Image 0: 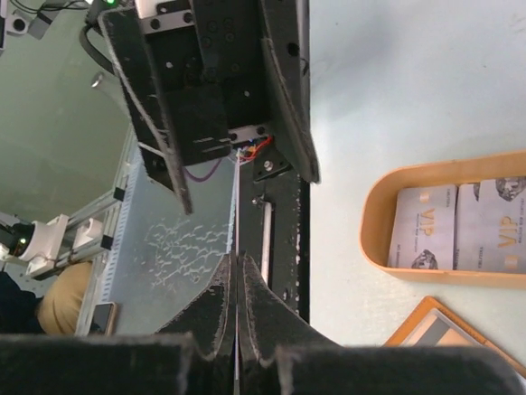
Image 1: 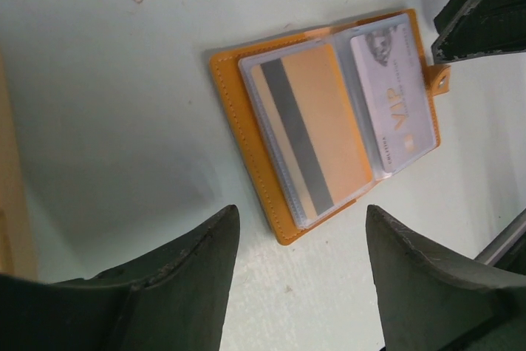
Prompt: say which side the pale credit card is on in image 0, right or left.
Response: Right.

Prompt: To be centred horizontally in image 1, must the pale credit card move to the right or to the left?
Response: Left.

